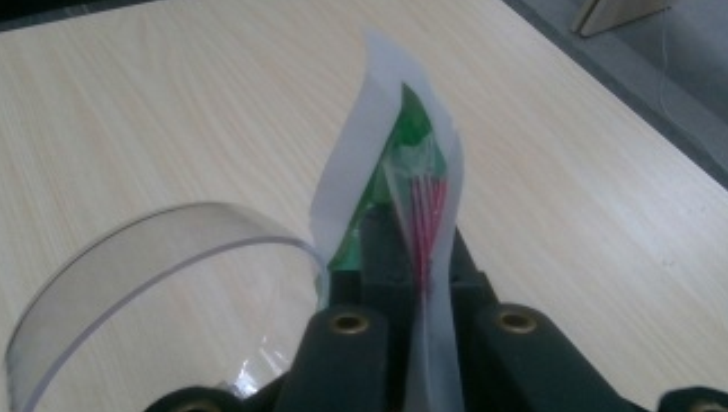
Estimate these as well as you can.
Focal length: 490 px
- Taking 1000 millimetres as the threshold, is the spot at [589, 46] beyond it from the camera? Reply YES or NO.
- YES
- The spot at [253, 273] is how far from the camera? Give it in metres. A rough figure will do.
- 0.29 metres
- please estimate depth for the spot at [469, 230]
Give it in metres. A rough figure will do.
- 0.34 metres
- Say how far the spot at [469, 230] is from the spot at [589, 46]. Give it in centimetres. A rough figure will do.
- 149 centimetres
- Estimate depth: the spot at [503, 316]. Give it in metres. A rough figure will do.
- 0.07 metres
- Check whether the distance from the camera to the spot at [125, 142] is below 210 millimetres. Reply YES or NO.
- NO
